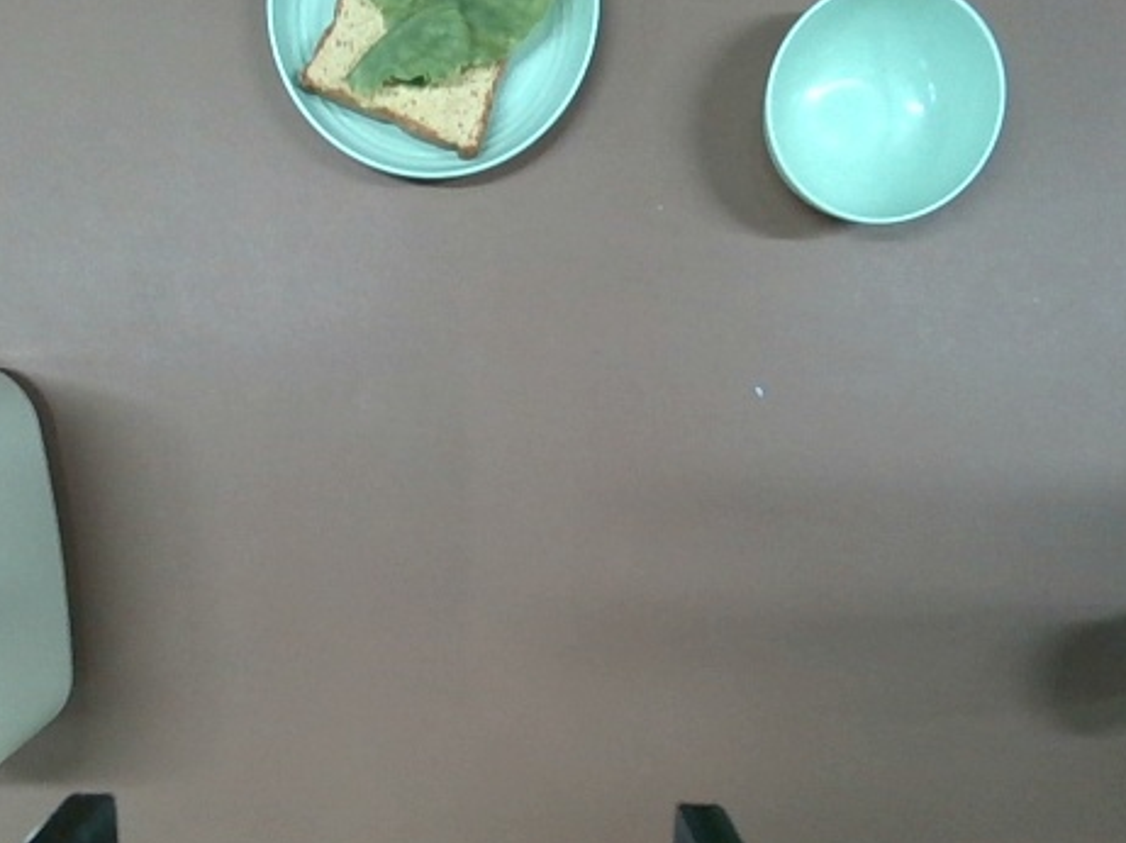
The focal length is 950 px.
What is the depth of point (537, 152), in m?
0.590
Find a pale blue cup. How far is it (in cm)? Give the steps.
Location: (883, 108)
Opposite edges: (766, 99), (1005, 99)
Apparent span = 1005 - 766 = 239 px
True span ≈ 13.2 cm
Depth = focal length × true span / apparent span = 950 × 13.2 / 239 = 52.5 cm
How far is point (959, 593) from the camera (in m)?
0.624
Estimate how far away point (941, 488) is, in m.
0.614
